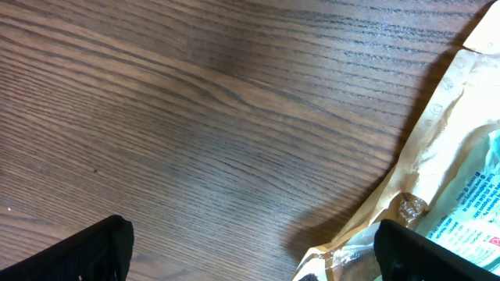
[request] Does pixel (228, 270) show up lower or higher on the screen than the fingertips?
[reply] lower
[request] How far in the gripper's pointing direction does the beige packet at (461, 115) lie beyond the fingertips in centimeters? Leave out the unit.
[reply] 4.9
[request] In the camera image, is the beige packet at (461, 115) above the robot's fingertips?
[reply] yes
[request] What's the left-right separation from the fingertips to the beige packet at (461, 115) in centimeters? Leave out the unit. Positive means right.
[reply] 10.7
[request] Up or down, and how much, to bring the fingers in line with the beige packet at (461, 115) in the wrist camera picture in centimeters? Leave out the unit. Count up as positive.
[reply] 2.8
